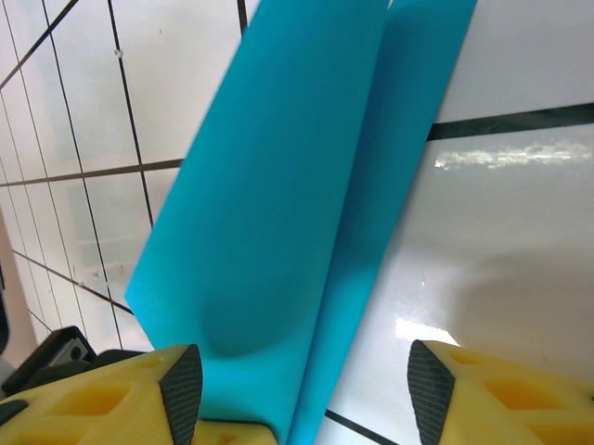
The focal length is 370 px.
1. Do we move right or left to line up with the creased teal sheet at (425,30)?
right
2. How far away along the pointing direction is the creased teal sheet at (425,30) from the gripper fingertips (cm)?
2.9 centimetres
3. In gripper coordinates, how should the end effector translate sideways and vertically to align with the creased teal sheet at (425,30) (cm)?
2.8 centimetres right, 7.6 centimetres up
